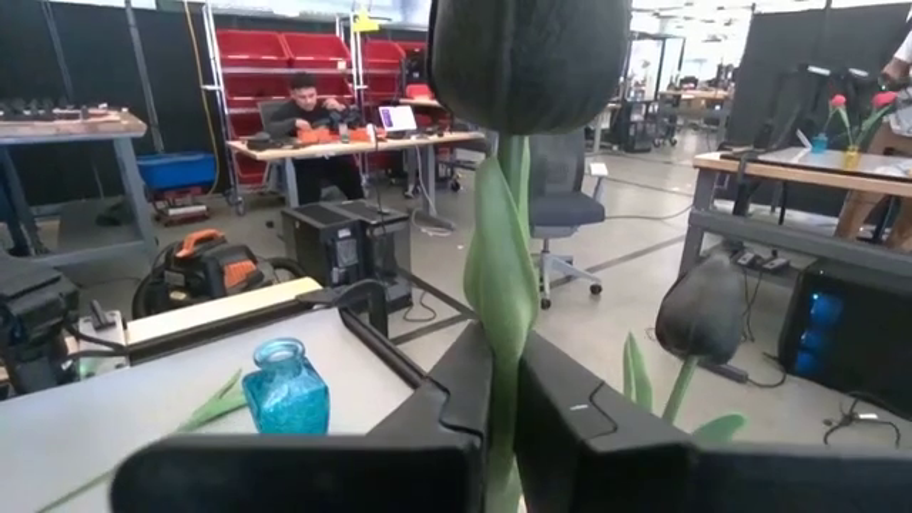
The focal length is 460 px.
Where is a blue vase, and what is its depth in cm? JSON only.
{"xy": [287, 391], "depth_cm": 42.0}
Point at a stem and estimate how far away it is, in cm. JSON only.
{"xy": [686, 372], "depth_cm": 18.9}
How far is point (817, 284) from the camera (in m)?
1.82
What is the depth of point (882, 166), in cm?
198.1
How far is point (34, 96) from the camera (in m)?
3.21
